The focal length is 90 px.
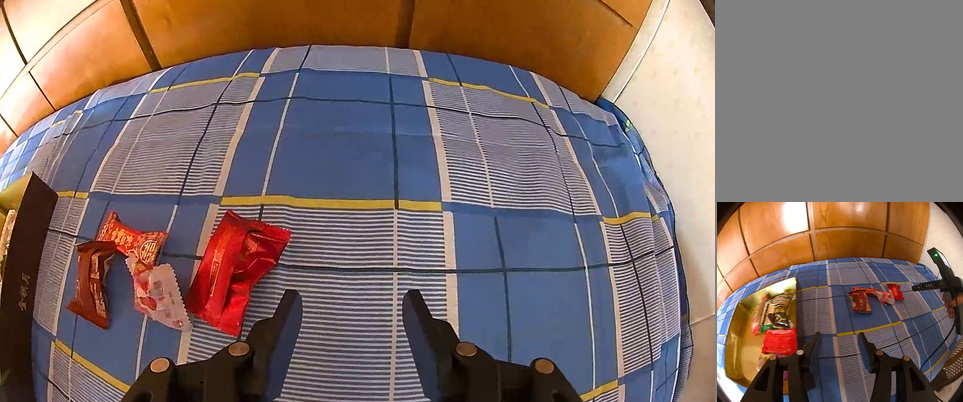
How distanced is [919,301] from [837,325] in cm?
30.0

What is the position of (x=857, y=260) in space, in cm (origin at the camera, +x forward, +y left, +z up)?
(39.9, -8.6, 22.7)

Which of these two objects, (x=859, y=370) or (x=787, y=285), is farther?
(x=787, y=285)

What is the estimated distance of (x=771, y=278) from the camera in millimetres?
348

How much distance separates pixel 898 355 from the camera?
15.3 centimetres

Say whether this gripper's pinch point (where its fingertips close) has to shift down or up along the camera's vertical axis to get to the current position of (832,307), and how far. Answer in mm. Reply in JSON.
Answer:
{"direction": "up", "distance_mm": 40}

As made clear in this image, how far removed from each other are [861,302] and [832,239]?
359mm

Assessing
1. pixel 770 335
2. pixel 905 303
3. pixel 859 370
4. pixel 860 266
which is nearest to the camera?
pixel 859 370

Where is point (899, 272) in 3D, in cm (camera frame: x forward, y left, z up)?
(35.5, -28.5, 17.5)

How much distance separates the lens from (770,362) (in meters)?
0.06

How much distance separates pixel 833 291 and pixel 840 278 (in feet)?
0.24

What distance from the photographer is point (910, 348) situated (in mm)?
155

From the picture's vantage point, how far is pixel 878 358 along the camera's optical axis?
6.8 cm

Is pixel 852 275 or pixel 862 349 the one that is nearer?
pixel 862 349

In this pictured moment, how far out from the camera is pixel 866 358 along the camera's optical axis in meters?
0.08

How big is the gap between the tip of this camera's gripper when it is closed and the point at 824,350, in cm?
6.5

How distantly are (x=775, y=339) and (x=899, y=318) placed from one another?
30.3 cm

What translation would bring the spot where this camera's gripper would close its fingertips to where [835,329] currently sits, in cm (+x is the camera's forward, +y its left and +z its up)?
(6.9, 0.7, -0.9)

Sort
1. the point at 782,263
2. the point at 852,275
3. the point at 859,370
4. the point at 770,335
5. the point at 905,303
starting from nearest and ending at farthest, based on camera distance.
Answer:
the point at 859,370
the point at 770,335
the point at 905,303
the point at 852,275
the point at 782,263

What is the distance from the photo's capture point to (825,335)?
0.19 meters

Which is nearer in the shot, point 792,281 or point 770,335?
point 770,335

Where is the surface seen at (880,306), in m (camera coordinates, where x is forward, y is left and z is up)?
(0.237, -0.111, 0.008)

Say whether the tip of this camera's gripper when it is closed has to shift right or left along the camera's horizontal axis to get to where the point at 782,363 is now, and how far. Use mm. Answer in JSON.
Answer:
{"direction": "left", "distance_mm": 49}

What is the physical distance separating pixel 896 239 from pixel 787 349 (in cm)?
68.5

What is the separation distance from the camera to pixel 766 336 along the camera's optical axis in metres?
0.17

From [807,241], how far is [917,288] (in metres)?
0.48

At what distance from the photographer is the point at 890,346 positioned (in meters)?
0.17
